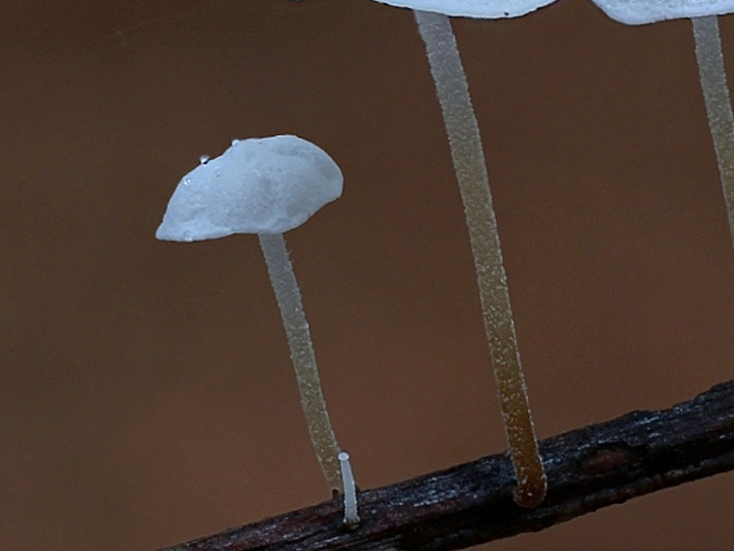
distance from camera to the mushroom stem located at x=485, y=253: 2 inches
